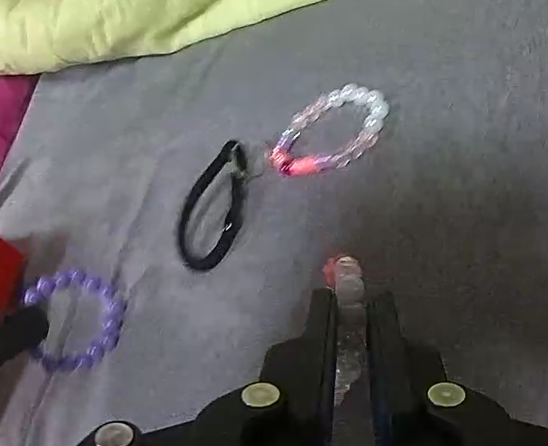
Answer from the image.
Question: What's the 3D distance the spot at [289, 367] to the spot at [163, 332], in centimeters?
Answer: Approximately 13.5 cm.

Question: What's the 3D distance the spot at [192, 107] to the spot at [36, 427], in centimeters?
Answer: Approximately 22.6 cm.

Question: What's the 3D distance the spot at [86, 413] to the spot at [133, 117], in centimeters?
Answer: Approximately 22.4 cm.

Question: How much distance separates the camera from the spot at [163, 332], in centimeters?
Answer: Approximately 21.1 cm.

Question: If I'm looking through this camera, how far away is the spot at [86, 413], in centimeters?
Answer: Approximately 21.7 cm.

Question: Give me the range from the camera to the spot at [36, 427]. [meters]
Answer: Approximately 0.238 m.

